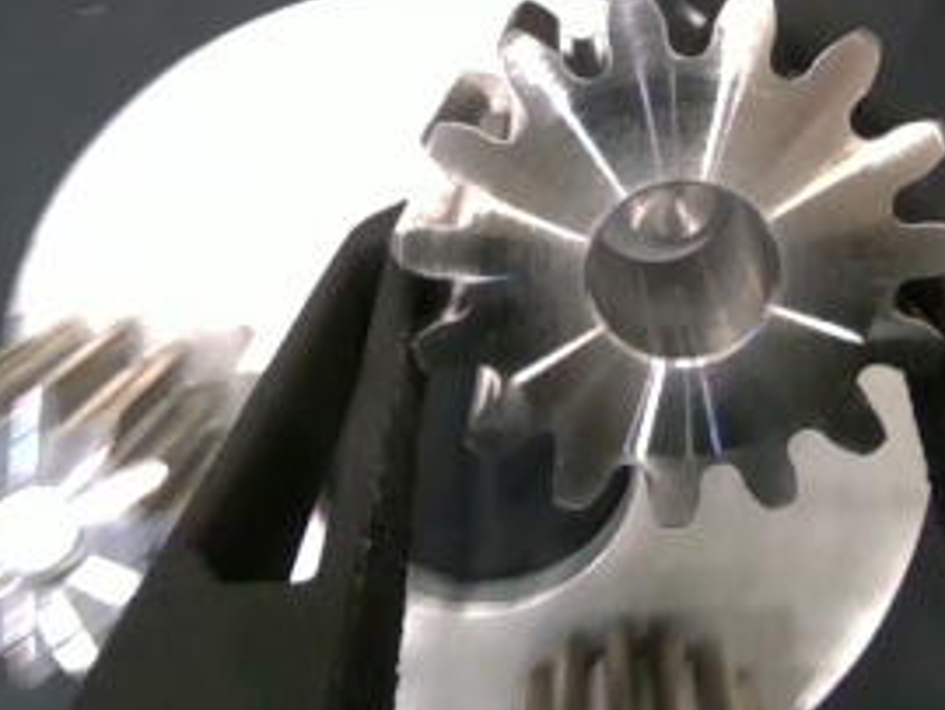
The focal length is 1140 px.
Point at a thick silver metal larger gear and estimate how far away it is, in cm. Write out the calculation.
Position in the image: (649, 341)
Endpoints: (428, 134), (917, 362)
Span in pixels = sqrt((917 - 428)^2 + (362 - 134)^2) = 540 px
True span ≈ 4.6 cm
Depth = focal length * true span / span in pixels = 1140 * 4.6 / 540 = 9.7 cm
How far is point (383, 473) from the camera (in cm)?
8.5
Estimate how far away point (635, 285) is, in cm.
9.8
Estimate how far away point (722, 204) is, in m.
0.10
